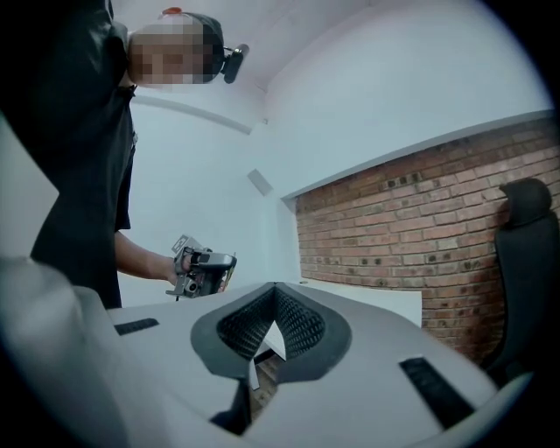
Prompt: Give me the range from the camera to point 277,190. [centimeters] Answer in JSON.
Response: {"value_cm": 114.1}

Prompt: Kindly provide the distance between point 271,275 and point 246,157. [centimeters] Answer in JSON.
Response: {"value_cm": 105.3}

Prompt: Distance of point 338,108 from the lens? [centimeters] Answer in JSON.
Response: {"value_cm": 70.2}

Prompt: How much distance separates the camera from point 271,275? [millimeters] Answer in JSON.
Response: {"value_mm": 1005}

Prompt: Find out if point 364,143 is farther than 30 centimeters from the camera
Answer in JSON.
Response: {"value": true}

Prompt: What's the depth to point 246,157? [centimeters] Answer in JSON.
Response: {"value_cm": 112.2}

